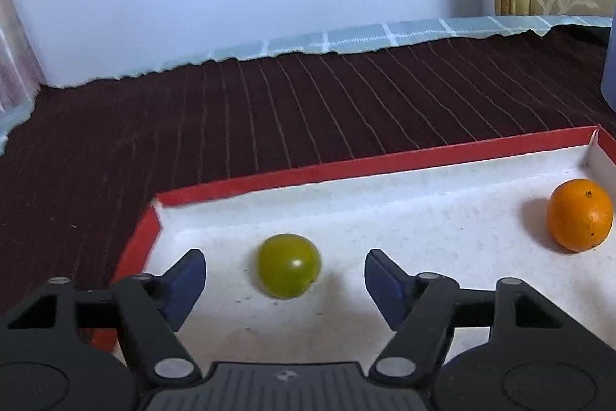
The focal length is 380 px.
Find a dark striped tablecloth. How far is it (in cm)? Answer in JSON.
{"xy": [239, 113], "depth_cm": 37.7}
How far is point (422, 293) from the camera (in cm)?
9.8
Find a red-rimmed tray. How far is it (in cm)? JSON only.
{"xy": [340, 169], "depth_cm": 22.6}
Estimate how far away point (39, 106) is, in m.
0.560
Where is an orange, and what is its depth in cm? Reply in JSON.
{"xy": [580, 214], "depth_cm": 15.5}
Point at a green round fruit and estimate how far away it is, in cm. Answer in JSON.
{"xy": [289, 265], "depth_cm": 18.4}
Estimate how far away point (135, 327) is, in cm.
7.2
